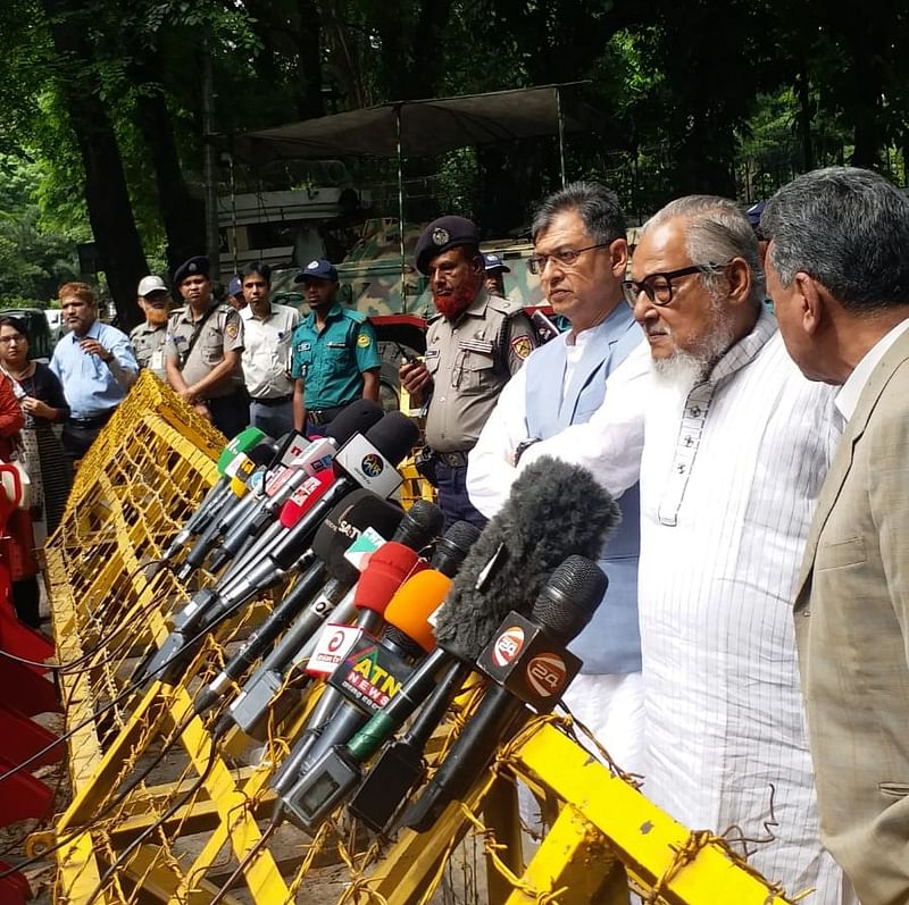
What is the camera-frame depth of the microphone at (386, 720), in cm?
175.1
